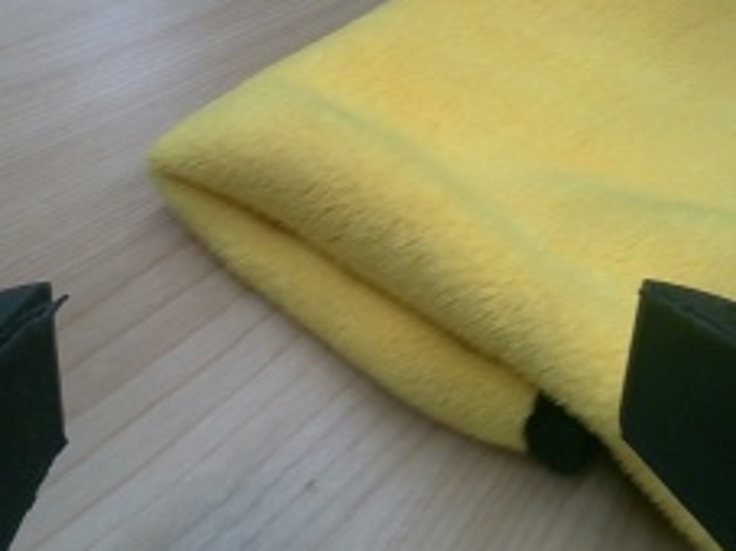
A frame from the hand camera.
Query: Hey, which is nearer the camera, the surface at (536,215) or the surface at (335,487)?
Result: surface at (335,487)
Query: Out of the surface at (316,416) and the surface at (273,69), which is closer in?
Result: surface at (316,416)
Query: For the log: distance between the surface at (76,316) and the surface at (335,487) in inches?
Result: 2.8
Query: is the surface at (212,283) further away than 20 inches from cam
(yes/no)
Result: No.
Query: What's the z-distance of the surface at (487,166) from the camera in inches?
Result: 7.3
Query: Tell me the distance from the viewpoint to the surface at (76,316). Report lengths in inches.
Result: 6.3
